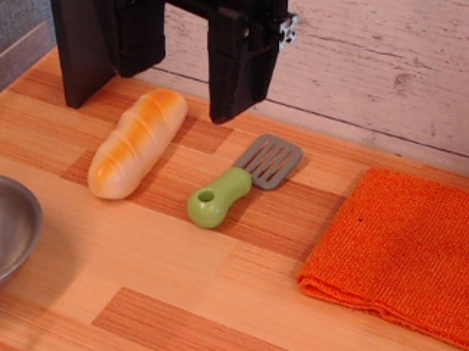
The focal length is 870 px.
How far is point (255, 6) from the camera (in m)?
0.310
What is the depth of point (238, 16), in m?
0.306
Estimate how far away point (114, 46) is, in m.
0.362
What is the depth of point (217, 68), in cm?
32.6
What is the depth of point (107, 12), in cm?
35.1
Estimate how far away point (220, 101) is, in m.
0.336
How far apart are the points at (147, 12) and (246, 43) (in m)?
0.068
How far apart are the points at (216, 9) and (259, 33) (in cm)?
1.8
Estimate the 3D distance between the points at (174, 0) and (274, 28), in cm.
4.9
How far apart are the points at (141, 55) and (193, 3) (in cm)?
5.0
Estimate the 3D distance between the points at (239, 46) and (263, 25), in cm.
1.1
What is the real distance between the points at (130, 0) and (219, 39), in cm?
5.7
